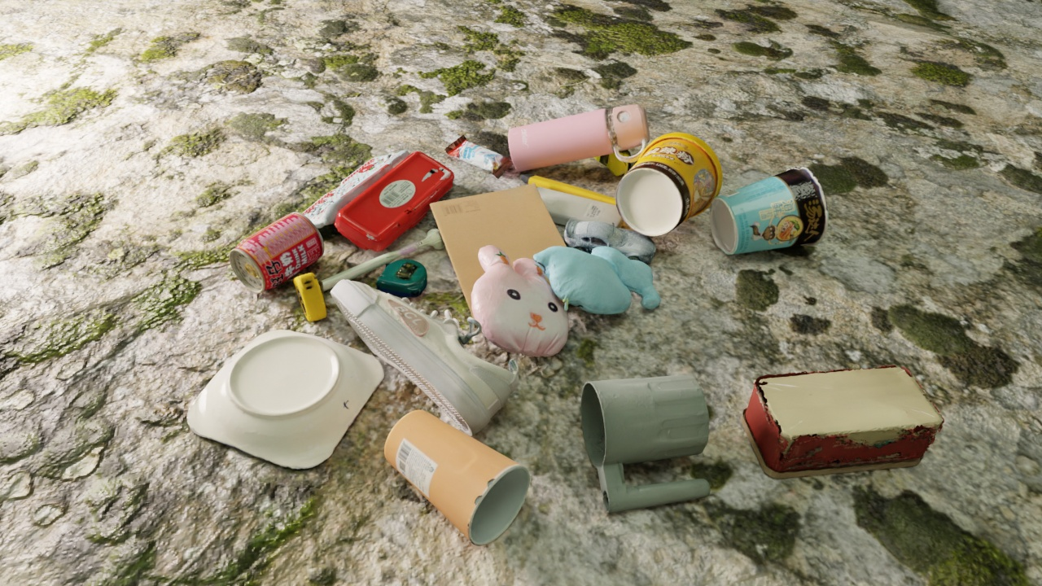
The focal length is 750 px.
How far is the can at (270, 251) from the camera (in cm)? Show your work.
Edges: (237, 278), (317, 229)
True span across the view ≈ 11.3 cm
Span in the image = sqrt((317 - 237)^2 + (278 - 229)^2) = 94 px
Depth = focal length * true span / span in the image = 750 * 11.3 / 94 = 90.2 cm
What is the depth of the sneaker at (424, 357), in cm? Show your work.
Edges: (340, 281), (500, 409)
True span across the view ≈ 21.6 cm
Span in the image = sqrt((500 - 340)^2 + (409 - 281)^2) = 205 px
Depth = focal length * true span / span in the image = 750 * 21.6 / 205 = 79.0 cm
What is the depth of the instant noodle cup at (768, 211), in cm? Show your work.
Edges: (711, 223), (825, 201)
True span across the view ≈ 15.2 cm
Span in the image = sqrt((825 - 711)^2 + (223 - 201)^2) = 116 px
Depth = focal length * true span / span in the image = 750 * 15.2 / 116 = 98.3 cm
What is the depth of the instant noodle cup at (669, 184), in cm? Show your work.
Edges: (619, 214), (713, 151)
True span across the view ≈ 14.9 cm
Span in the image = sqrt((713 - 619)^2 + (214 - 151)^2) = 113 px
Depth = focal length * true span / span in the image = 750 * 14.9 / 113 = 98.9 cm
